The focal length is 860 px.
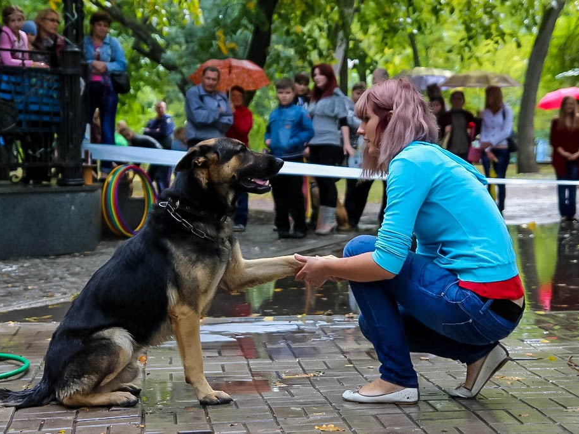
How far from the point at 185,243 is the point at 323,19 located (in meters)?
15.3

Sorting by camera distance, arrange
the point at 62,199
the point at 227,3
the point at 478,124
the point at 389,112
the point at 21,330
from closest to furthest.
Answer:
the point at 389,112
the point at 21,330
the point at 62,199
the point at 478,124
the point at 227,3

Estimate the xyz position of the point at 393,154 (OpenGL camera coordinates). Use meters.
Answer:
(0.52, 0.31, -4.29)

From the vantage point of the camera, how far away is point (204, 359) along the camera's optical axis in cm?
551

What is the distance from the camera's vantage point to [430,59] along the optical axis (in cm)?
4415

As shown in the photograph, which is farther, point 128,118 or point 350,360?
point 128,118

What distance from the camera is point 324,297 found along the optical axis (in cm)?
794

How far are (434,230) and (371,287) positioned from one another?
0.43 meters

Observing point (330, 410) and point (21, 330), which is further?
point (21, 330)

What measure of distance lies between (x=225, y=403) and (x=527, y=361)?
2016mm

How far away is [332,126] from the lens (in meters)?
12.4

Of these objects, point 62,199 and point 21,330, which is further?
point 62,199

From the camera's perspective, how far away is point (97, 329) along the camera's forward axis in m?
4.39

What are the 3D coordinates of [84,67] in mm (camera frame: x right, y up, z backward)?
(-2708, 1984, -11323)

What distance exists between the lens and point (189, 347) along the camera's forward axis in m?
4.53

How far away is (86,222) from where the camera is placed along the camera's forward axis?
10.7 meters

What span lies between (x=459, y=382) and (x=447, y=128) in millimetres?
10057

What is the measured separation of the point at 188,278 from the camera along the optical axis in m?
4.48

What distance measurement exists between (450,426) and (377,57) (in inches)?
1461

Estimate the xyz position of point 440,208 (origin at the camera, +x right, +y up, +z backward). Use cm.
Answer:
(74, 4, -420)

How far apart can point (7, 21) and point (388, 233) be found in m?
8.63

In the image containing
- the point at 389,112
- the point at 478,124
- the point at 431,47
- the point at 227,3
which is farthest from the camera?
the point at 431,47

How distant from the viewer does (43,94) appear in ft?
34.4
